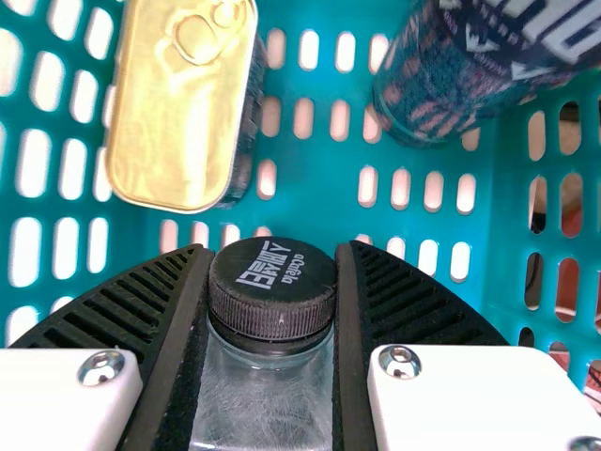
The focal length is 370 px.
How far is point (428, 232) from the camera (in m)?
0.203
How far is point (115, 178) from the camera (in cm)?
15.7
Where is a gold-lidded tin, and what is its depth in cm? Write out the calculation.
Location: (189, 94)
Endpoints: (116, 92), (258, 112)
Apparent span = √((258 - 116)² + (112 - 92)²) = 143 px
True span ≈ 6.4 cm
Depth = focal length · true span / apparent span = 370 · 6.4 / 143 = 16.6 cm
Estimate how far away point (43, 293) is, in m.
0.147
